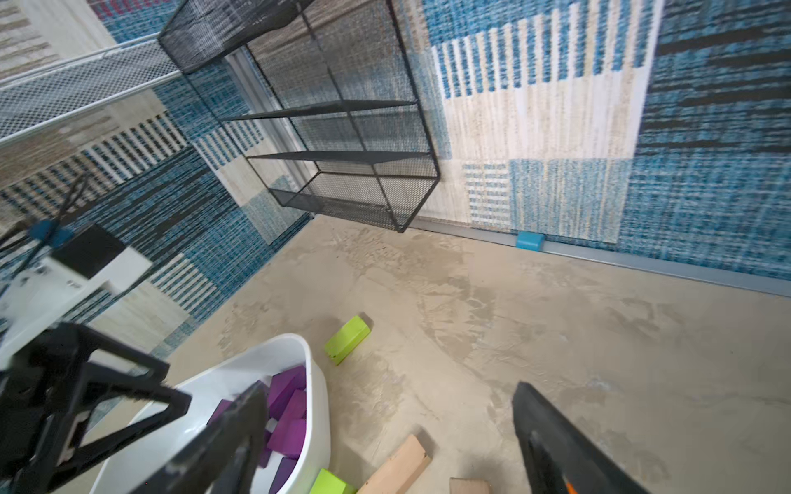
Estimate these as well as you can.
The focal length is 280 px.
How does the arm need to move the fingertips, in the gripper frame, to reach the purple brick at pixel (286, 441)? No need to be exact. -> Shift 4 inches to the left, 8 inches down and 4 inches forward.
How much more must the gripper move forward for its fingers to be level with the white storage bin at pixel (284, 352)? No need to be exact. -> About 8 inches, forward only.
Left of the end effector or right of it, where's the white storage bin at pixel (284, 352)? -> Going by the photo, left.
